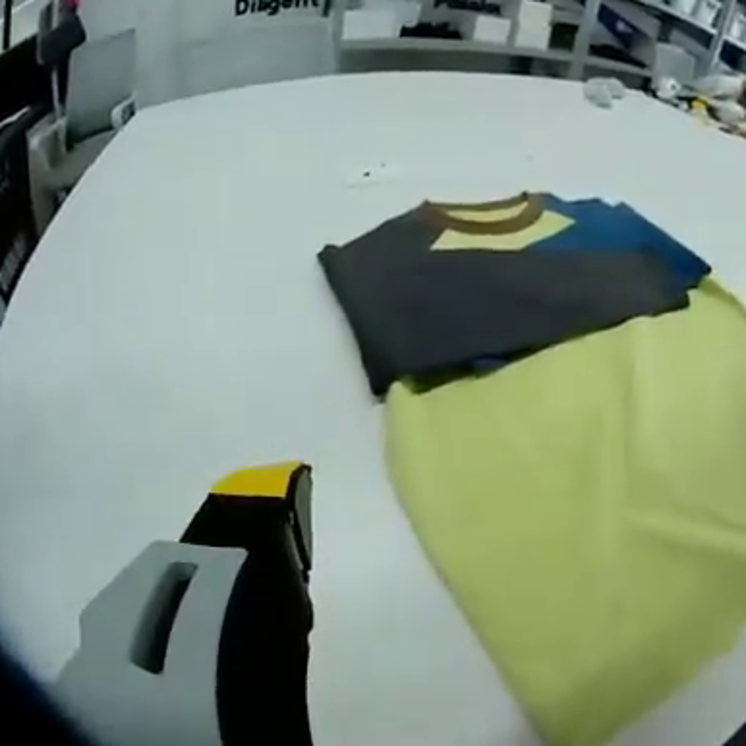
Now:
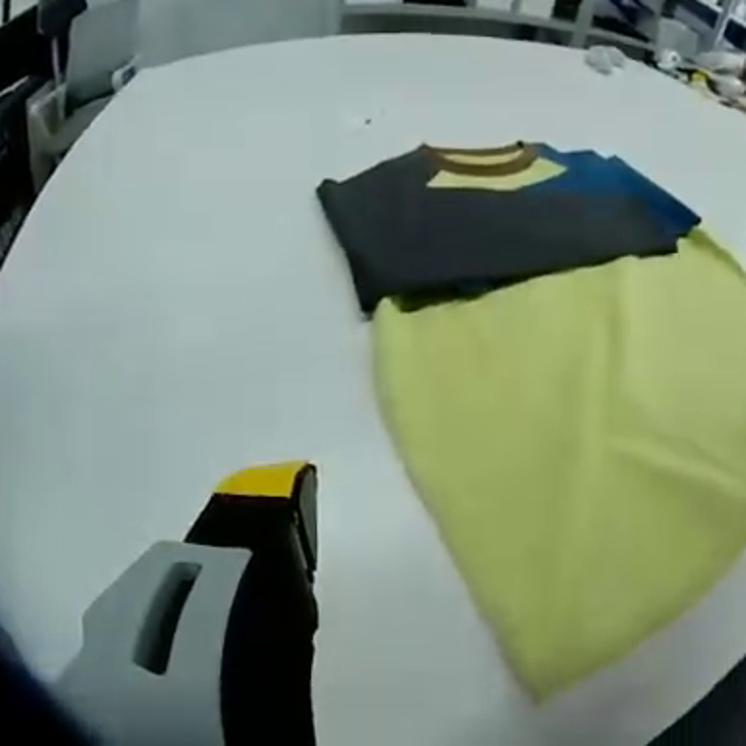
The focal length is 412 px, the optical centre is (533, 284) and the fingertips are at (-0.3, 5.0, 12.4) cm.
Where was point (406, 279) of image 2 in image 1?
[417, 359]
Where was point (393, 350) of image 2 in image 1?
[407, 437]
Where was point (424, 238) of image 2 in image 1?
[432, 310]
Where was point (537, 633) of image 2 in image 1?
[561, 700]
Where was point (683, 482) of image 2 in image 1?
[701, 551]
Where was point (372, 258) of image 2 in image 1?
[379, 334]
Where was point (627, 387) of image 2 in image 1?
[642, 457]
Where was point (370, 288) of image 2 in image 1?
[380, 370]
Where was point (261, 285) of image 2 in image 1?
[268, 362]
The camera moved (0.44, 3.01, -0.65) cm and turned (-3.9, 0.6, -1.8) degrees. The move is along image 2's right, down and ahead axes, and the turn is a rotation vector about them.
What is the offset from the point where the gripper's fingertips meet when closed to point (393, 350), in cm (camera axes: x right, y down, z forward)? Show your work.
Match in image 1: (407, 437)
Lens distortion: too large to triangulate
Estimated depth ≈ 22.5 cm
Right of the camera ≈ -8.0 cm
Down from the camera ≈ 3.8 cm
From the fingertips = (right, down, depth) − fingertips = (-8.0, 3.8, 22.5) − (-0.3, 5.0, 12.4) = (-7.7, -1.2, 10.1) cm
If I closed now, would that point be between the fingertips? no
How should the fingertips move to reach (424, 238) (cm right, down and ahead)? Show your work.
Match in image 1: (432, 310)
Lens distortion: small
Without the rotation = (432, 310) rotated by (3.9, -0.6, 1.8) degrees = (427, 279)
Parallax in y = 279 − 238 = 41 px
Pixels from centre = 279 − 284 = -5 px
Depth = (focal length × move down − pixels from centre × move ahead) ÷ parallax = (412 × 3.01 − (-5) × (-0.65)) ÷ 41 = (1240.12 − 3.25) ÷ 41 = 1236.87 ÷ 41 = 30.2 cm
Right of the camera ≈ -8.2 cm
Down from the camera ≈ -3.4 cm
From the fingertips = (right, down, depth) − fingertips = (-8.2, -3.4, 30.2) − (-0.3, 5.0, 12.4) = (-7.9, -8.4, 17.8) cm
If I closed now, would that point be between the fingertips? no
